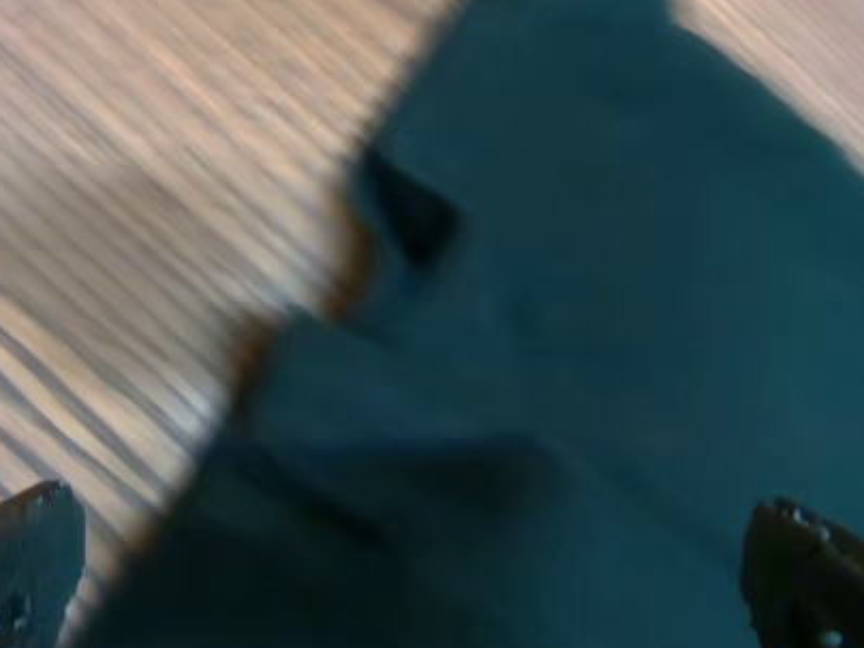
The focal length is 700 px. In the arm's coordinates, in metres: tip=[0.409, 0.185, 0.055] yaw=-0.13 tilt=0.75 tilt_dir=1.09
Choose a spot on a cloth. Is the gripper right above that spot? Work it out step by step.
Cloth: pixel (664, 336)
Where the gripper would land: (324, 493)
Gap right in the picture ≈ 0.091 m
Gap up in the picture ≈ 0.041 m
Picture right, in the arm's axes = (cos(yaw), sin(yaw)) = (cos(-0.13), sin(-0.13)) = (0.992, -0.130)
Picture up, in the arm's axes = (-sin(yaw), cos(yaw)) = (0.130, 0.992)
Move = gap right · picture right + gap up · picture up = 0.091 · (0.992, -0.130) + 0.041 · (0.130, 0.992) = (0.096, 0.029) m
Goal = tip + move = (0.409, 0.185) + (0.096, 0.029) = (0.505, 0.214) m
Length of the move = √(0.096² + 0.029²) = 0.100 m
Lined up (within 0.02 m)? 0.100 ≥ 0.02, so no
